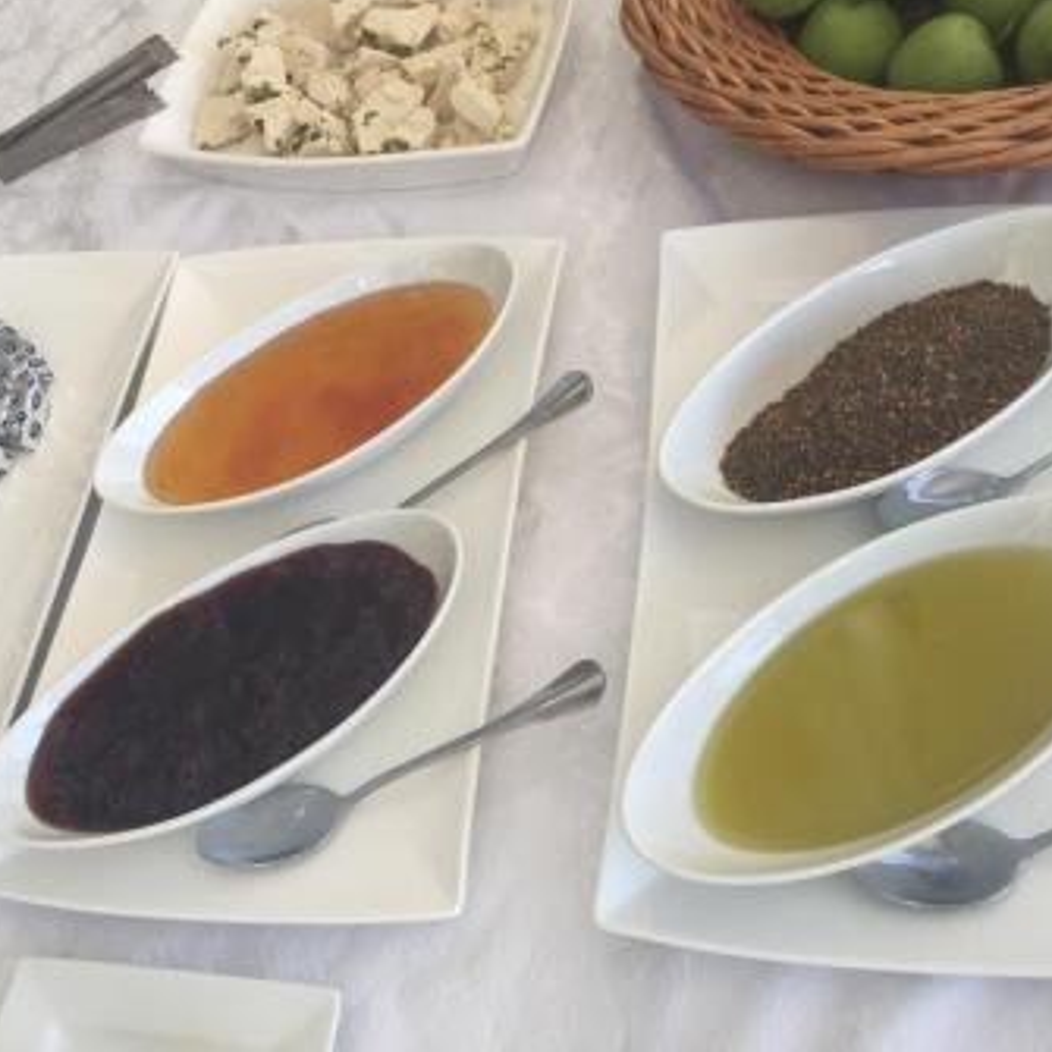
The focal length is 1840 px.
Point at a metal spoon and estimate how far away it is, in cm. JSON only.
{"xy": [1000, 485], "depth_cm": 78.6}
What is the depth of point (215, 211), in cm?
105.1
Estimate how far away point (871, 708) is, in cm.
72.7
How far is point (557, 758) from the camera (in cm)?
77.8
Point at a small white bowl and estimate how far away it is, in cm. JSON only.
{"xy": [824, 588], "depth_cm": 74.8}
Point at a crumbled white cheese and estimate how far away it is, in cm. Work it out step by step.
Pixel: (372, 73)
Edges: (205, 98), (535, 48)
Apparent size = sqrt((535 - 205)**2 + (98 - 48)**2) = 334 px
Physical size ~ 18.9 cm
Distance = focal length * physical size / apparent size = 1840 * 18.9 / 334 = 104.1 cm
